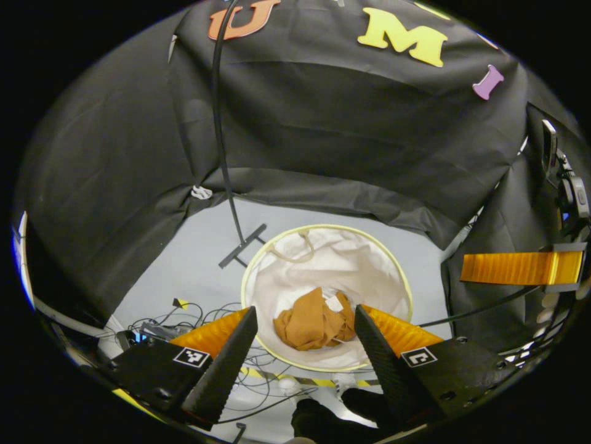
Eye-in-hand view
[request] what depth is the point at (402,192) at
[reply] Around 0.910 meters.
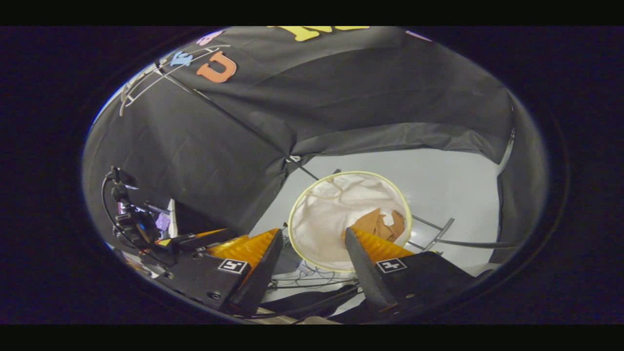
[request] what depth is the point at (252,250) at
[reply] Around 0.100 meters.
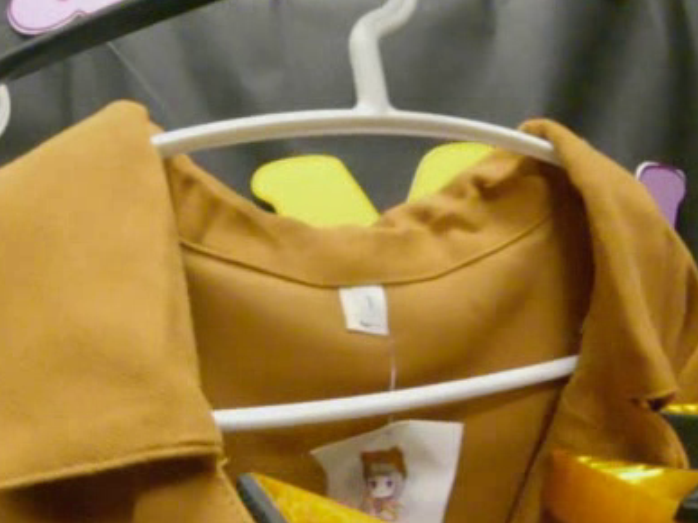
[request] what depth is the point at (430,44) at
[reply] Around 0.750 meters.
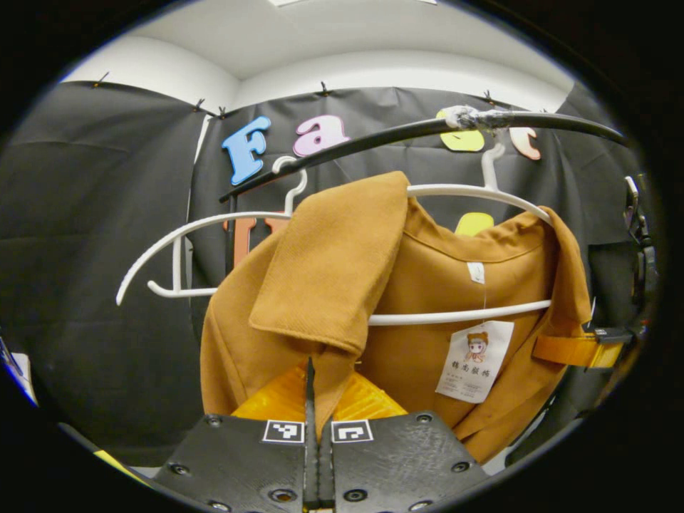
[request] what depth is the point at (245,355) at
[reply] Around 0.114 meters.
